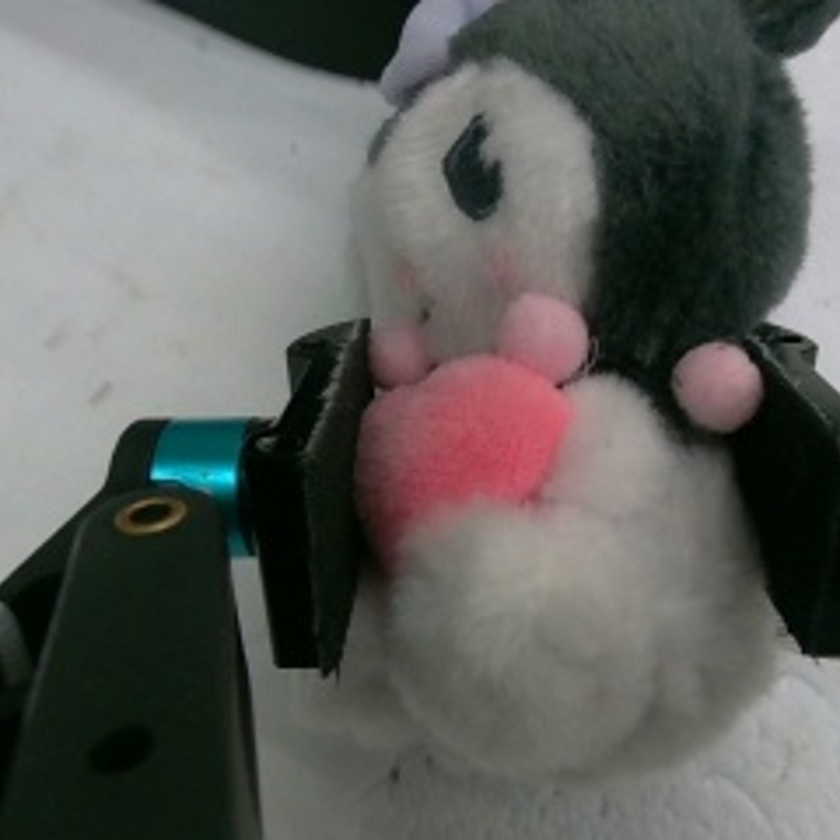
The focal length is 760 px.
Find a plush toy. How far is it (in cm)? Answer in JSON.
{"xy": [582, 187], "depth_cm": 8.9}
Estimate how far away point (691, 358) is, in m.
0.10
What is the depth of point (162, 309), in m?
0.14
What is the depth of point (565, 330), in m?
0.09
